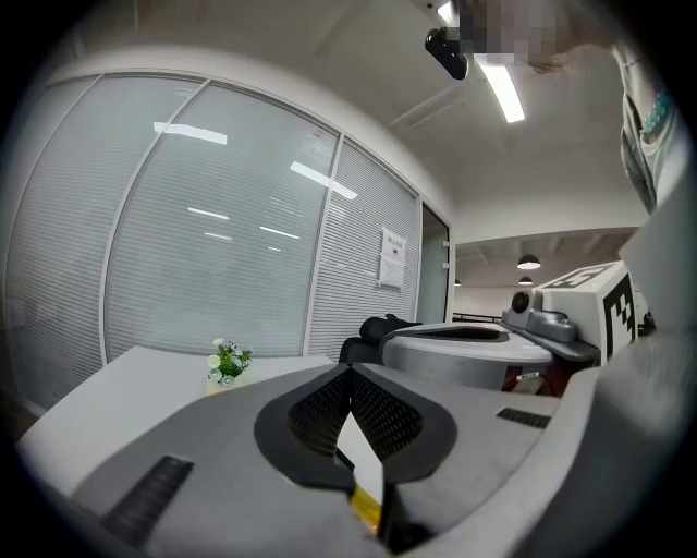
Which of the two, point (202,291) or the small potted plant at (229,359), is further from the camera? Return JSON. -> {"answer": "point (202,291)"}
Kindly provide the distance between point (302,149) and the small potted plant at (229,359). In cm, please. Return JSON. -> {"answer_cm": 126.4}
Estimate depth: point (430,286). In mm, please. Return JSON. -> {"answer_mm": 2334}
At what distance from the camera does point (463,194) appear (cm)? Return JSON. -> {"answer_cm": 232.1}
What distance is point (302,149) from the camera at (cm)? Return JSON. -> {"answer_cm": 94.6}
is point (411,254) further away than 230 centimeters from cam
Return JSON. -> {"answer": false}
